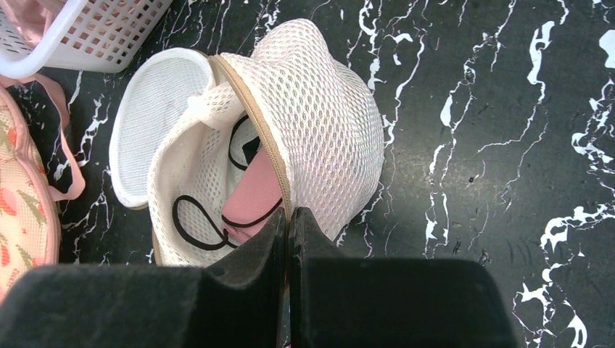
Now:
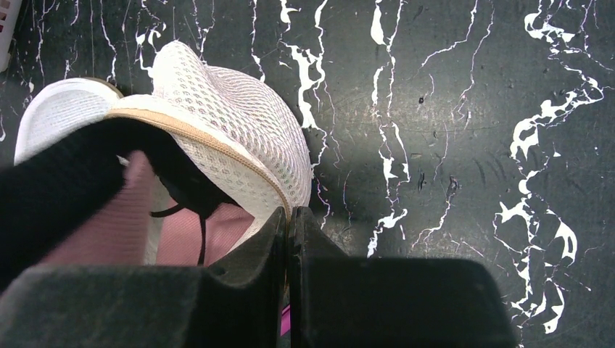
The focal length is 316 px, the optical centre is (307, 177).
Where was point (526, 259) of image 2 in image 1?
[538, 340]
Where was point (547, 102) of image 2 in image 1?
[580, 208]
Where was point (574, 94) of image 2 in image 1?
[604, 207]
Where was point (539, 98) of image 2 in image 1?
[573, 203]
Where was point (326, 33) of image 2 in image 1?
[403, 106]
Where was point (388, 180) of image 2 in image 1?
[428, 239]
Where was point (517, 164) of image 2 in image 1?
[544, 254]
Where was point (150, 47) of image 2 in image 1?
hidden
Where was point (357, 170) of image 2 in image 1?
[403, 224]
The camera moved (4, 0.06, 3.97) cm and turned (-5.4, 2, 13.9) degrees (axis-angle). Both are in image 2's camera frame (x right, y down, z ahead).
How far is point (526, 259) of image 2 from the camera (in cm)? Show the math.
Match in image 1: (538, 340)
Lens distortion: small
Without the rotation = (538, 340) rotated by (5.4, -2, -13.9) degrees = (541, 246)
Parallax in x = 541 - 526 = 15 px
Pixels from centre = 541 - 307 = 234 px
Depth = (focal length × move right - pixels from centre × move ahead) / parallax = (316 × 4 - 234 × 3.97) / 15 = (1264 - 928.98) / 15 = 335.02 / 15 = 22.3 cm
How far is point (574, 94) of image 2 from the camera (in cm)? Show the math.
Match in image 1: (604, 207)
Lens distortion: small
Without the rotation = (604, 207) rotated by (5.4, -2, -13.9) degrees = (581, 108)
Parallax in y = 108 - 94 = 14 px
Pixels from centre = 108 - 177 = -69 px
Depth = (focal length × move down - pixels from centre × move ahead) / parallax = (316 × 0.06 - (-69) × 3.97) / 14 = (18.96 - (-273.93)) / 14 = 292.89 / 14 = 20.9 cm
